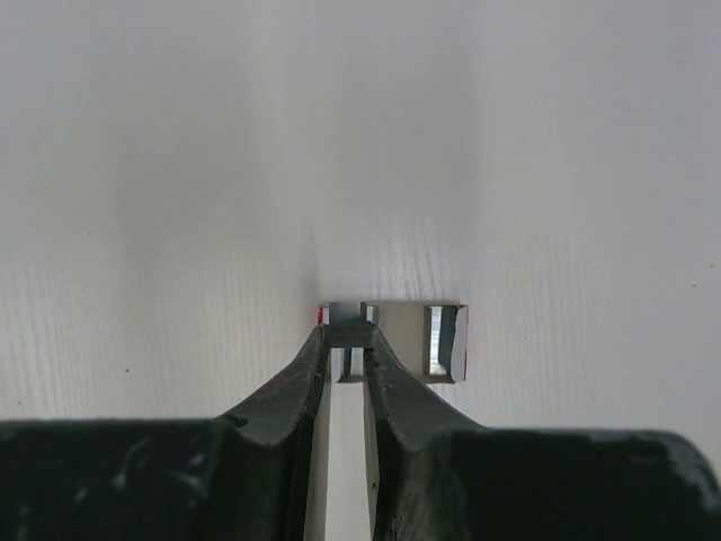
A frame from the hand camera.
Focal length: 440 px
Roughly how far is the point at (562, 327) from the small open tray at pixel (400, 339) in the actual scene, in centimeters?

Best guess: 8.7 centimeters.

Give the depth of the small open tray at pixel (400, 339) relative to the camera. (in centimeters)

That's 21.6 centimeters.

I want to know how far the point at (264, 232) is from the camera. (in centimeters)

Looks like 21.2 centimeters.

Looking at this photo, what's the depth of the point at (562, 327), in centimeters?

Maybe 22.9 centimeters.

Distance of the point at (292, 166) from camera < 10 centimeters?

nope

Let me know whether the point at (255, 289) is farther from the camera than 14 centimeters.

yep

